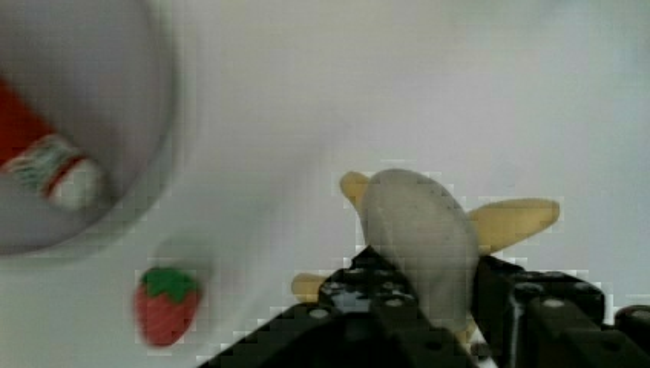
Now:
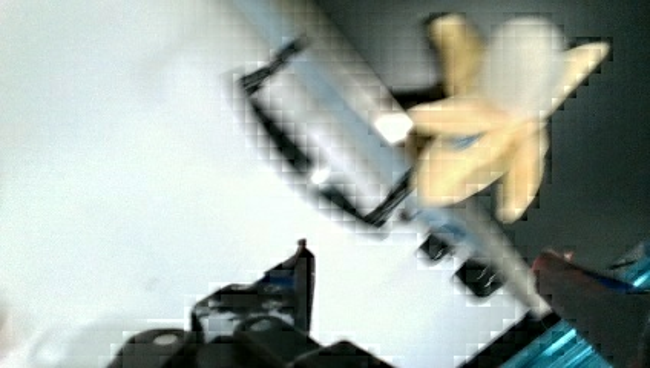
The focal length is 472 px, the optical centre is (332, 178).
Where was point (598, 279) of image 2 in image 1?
on the gripper
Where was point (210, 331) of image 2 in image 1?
on the gripper
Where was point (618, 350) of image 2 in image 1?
on the gripper
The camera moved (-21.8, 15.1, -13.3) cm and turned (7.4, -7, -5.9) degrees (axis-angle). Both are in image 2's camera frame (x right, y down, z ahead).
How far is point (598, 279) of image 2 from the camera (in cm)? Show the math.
Same point in image 1: it moves with the camera, so can't triangulate
Depth by eye ≈ 13.8 cm
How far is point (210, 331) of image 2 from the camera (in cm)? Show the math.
Same point in image 1: it moves with the camera, so can't triangulate
Depth by eye ≈ 10.9 cm
